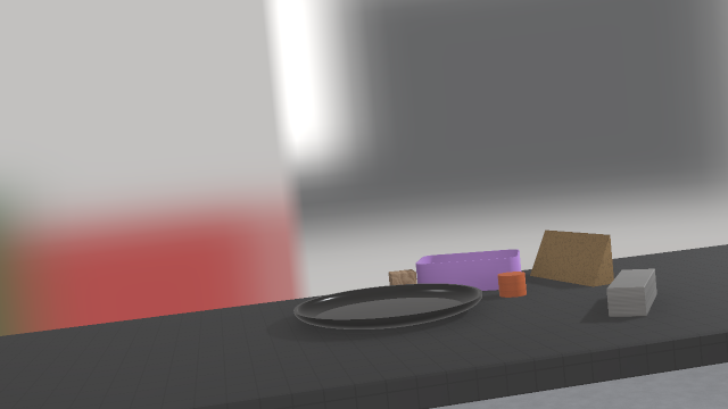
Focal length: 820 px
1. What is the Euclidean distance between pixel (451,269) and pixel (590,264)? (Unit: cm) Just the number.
18.1
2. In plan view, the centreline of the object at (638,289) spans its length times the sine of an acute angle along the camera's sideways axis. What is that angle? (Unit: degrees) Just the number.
25
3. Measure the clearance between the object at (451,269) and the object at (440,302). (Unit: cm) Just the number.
2.8
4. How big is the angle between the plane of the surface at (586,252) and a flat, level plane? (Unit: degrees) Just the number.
63
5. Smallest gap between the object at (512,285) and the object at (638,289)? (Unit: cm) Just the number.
12.2
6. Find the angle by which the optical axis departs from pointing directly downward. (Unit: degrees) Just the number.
87
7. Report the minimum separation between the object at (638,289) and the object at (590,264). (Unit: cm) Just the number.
8.0
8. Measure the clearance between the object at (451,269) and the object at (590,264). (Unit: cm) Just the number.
2.1
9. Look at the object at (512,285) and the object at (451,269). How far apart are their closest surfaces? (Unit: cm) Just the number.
2.9
